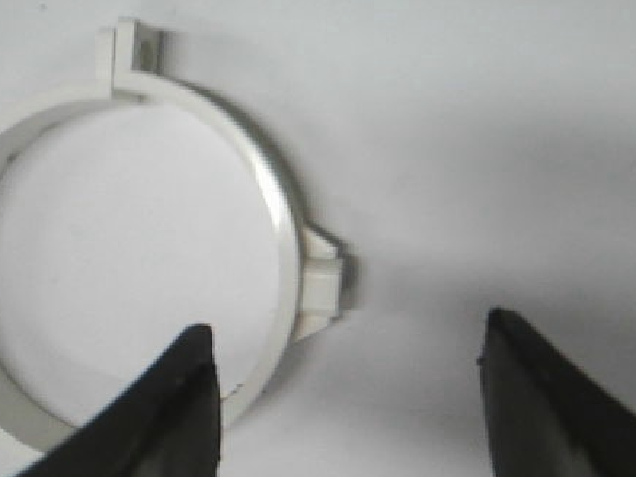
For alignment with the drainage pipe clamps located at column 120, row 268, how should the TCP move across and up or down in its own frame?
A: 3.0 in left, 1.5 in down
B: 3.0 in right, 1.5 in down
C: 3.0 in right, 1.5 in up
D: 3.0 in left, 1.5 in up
A: 3.0 in left, 1.5 in down
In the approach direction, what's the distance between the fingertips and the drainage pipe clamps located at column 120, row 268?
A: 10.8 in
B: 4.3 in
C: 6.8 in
B: 4.3 in
